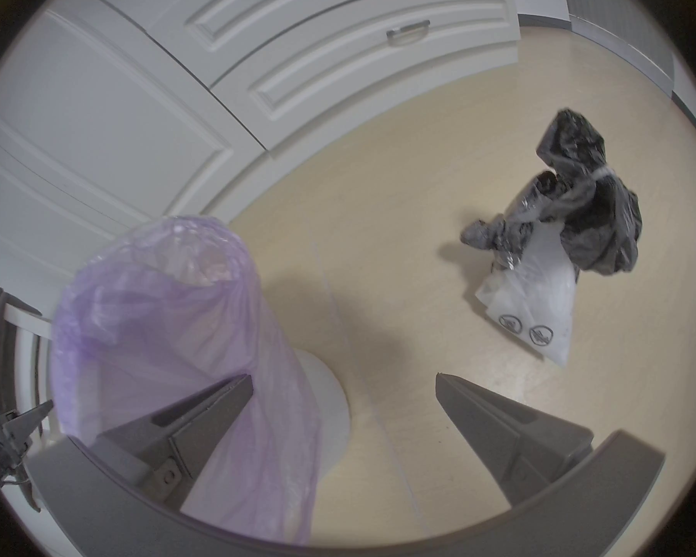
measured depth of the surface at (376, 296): 26 cm
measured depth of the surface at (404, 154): 32 cm
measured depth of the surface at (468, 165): 26 cm
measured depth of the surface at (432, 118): 32 cm
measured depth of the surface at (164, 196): 34 cm
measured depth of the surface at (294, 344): 28 cm
